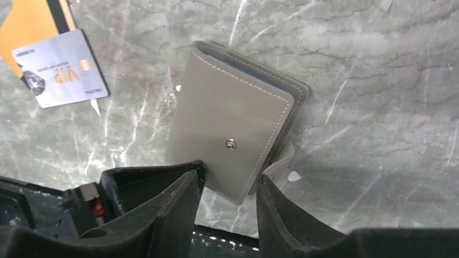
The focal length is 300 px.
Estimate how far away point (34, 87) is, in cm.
26.6
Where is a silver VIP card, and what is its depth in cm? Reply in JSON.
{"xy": [62, 77], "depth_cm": 25.0}
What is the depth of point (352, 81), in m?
0.178
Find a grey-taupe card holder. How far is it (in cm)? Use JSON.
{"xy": [240, 100], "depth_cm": 18.5}
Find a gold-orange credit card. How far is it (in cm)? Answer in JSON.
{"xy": [40, 18], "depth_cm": 23.0}
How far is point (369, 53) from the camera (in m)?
0.168
